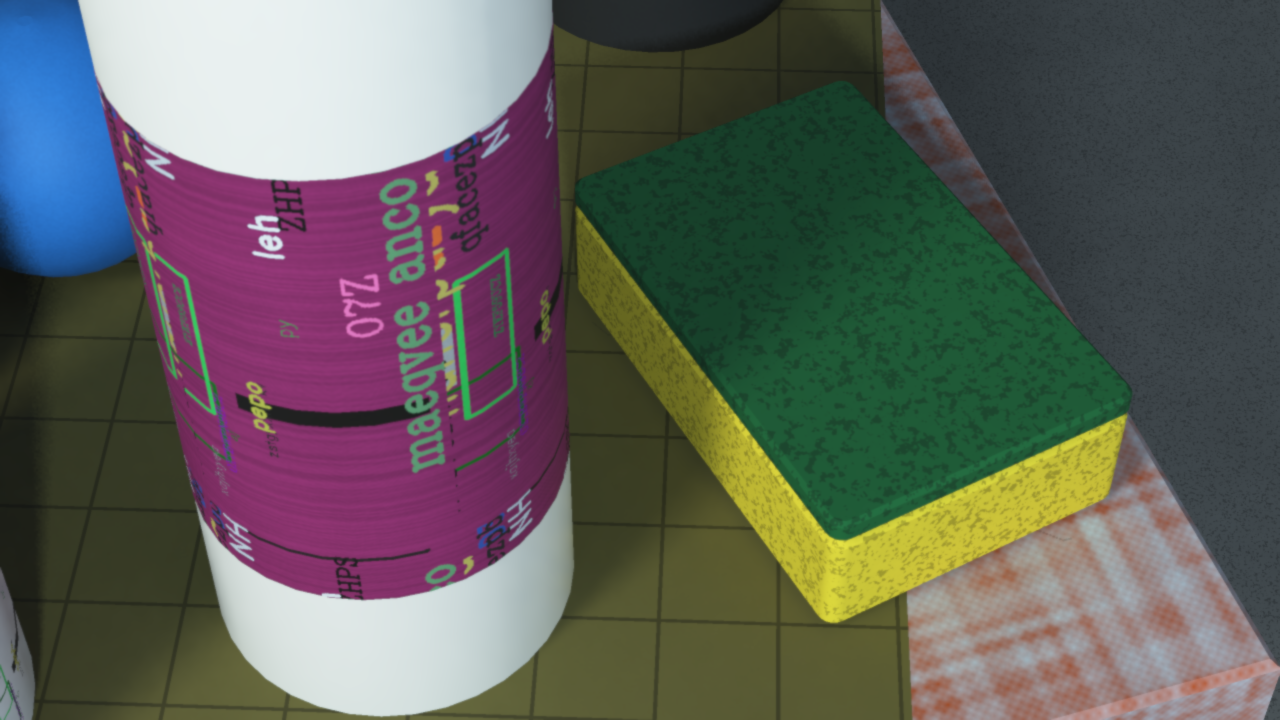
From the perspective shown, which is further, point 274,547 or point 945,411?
point 945,411

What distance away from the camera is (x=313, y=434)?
0.406 metres

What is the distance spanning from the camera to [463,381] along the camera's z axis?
1.329ft

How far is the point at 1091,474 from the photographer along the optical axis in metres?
0.496

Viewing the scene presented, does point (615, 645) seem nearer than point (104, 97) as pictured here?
No

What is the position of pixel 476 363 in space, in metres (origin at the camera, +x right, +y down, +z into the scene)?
(-0.028, 0.001, 0.404)

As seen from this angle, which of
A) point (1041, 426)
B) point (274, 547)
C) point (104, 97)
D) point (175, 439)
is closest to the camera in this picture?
point (104, 97)

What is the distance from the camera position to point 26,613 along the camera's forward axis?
489 mm

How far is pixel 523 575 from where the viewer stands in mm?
459

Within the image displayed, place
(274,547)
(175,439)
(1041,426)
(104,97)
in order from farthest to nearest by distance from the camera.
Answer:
(175,439) > (1041,426) > (274,547) > (104,97)

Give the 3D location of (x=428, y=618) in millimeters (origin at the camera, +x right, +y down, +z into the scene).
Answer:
(-41, 50, 449)

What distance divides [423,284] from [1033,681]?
169 millimetres

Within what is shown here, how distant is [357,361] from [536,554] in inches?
3.25

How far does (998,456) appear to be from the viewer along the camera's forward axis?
0.472 metres

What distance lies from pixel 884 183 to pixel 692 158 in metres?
0.044

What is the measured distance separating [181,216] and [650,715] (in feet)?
0.510

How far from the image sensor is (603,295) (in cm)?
53.4

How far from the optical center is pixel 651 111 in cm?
59.3

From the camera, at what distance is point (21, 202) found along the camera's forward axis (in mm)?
511

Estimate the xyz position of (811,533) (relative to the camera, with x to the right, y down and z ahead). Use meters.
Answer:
(0.035, 0.035, 0.472)

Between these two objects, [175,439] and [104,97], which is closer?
[104,97]

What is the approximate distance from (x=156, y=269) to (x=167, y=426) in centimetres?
13.4

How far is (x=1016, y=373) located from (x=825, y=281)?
0.154 ft
